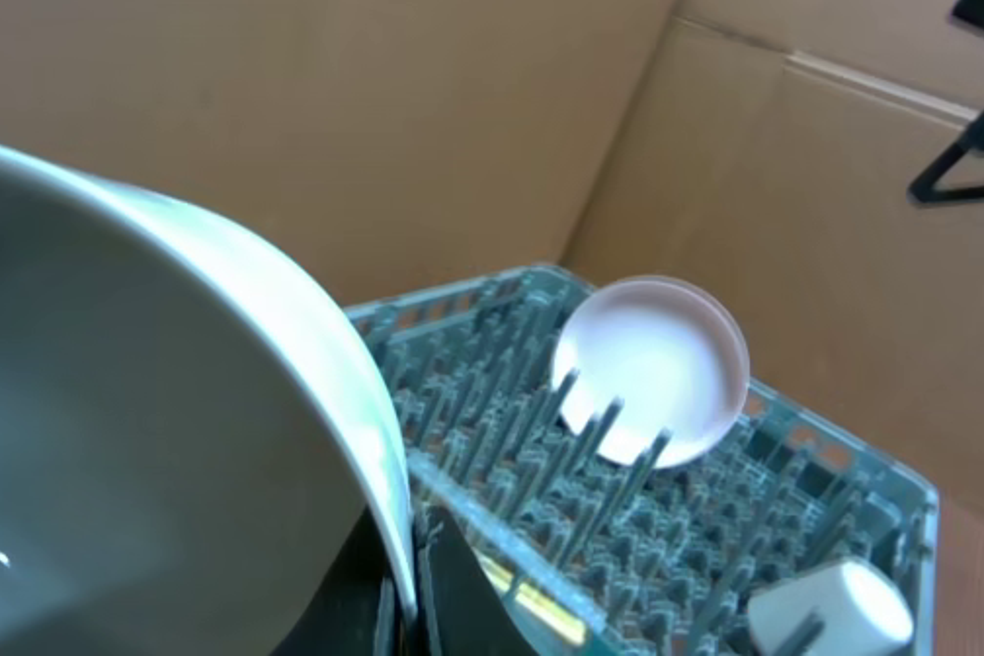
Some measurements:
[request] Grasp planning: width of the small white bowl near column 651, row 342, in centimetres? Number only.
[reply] 18
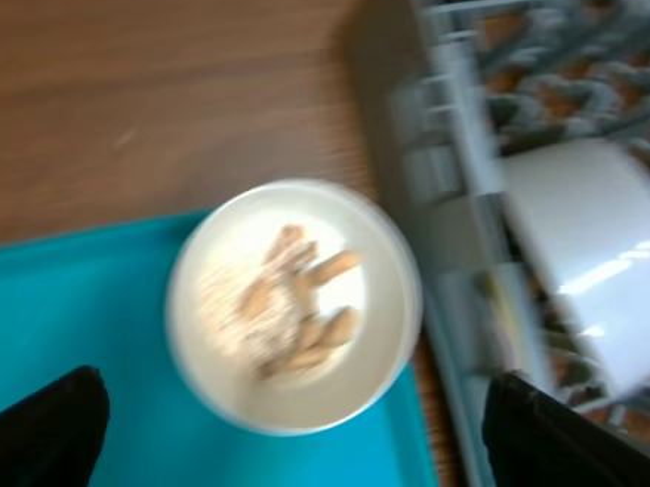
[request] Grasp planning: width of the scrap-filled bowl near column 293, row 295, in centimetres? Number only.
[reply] 12
